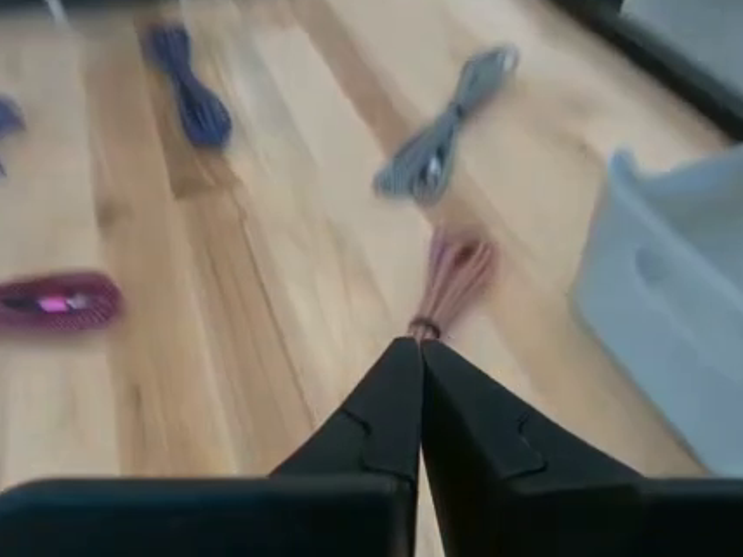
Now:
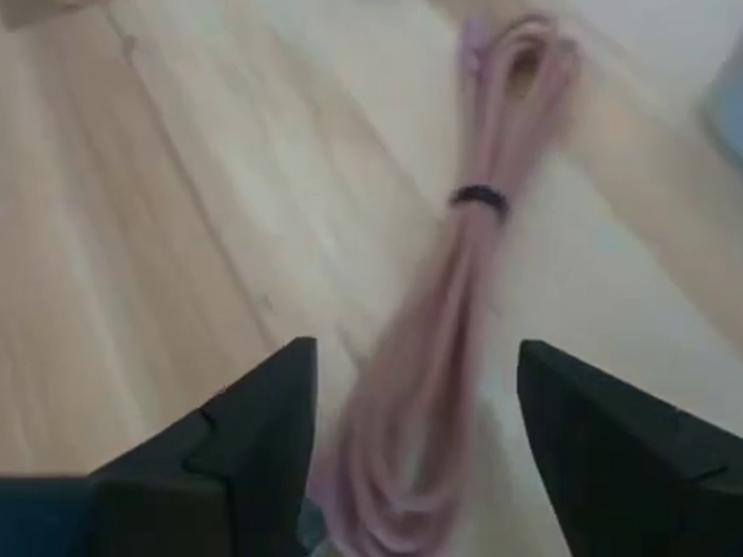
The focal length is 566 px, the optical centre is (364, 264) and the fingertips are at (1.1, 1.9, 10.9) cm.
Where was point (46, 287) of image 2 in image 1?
[182, 345]
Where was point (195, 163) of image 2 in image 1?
[272, 289]
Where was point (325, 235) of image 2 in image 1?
[339, 339]
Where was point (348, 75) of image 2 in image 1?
[365, 248]
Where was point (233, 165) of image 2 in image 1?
[293, 293]
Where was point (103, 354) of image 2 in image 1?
[209, 386]
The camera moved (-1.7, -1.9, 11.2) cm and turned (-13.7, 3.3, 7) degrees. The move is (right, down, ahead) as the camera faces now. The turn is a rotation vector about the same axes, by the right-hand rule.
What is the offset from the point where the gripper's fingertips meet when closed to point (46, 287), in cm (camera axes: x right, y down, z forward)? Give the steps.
In image 1: (182, 345)
Lens distortion: small
With the camera's turn undone = (182, 345) rotated by (13.7, -3.3, -7) degrees = (150, 233)
Shift in x = 150 − 46 = 104 px
Pixels from centre = 150 − 364 = -214 px
Depth = (focal length × move right − pixels from centre × move ahead) ÷ shift = (566 × (-1.7) − (-214) × 11.2) ÷ 104 = (-962.2 − (-2396.8)) ÷ 104 = 1434.6 ÷ 104 = 13.8 cm
Right of the camera = (x − centre x) × depth ÷ focal length = (46 − 364) × 13.8 ÷ 566 = -7.8 cm
Down from the camera = (y − centre y) × depth ÷ focal length = (287 − 264) × 13.8 ÷ 566 = 0.6 cm
From the fingertips = (right, down, depth) − fingertips = (-7.8, 0.6, 13.8) − (1.1, 1.9, 10.9) = (-8.9, -1.3, 2.9) cm
Between the fingers? no
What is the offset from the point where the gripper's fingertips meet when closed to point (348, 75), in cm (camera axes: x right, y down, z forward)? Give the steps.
In image 1: (365, 248)
Lens distortion: small
With the camera's turn undone = (365, 248) rotated by (13.7, -3.3, -7) degrees = (321, 111)
Shift in y = 111 − 75 = 36 px
Pixels from centre = 111 − 264 = -153 px
Depth = (focal length × move down − pixels from centre × move ahead) ÷ shift = (566 × (-1.9) − (-153) × 11.2) ÷ 36 = (-1075.4 − (-1713.6)) ÷ 36 = 638.2 ÷ 36 = 17.7 cm
Right of the camera = (x − centre x) × depth ÷ focal length = (348 − 364) × 17.7 ÷ 566 = -0.5 cm
Down from the camera = (y − centre y) × depth ÷ focal length = (75 − 264) × 17.7 ÷ 566 = -5.9 cm
From the fingertips = (right, down, depth) − fingertips = (-0.5, -5.9, 17.7) − (1.1, 1.9, 10.9) = (-1.6, -7.8, 6.8) cm
Between the fingers? no
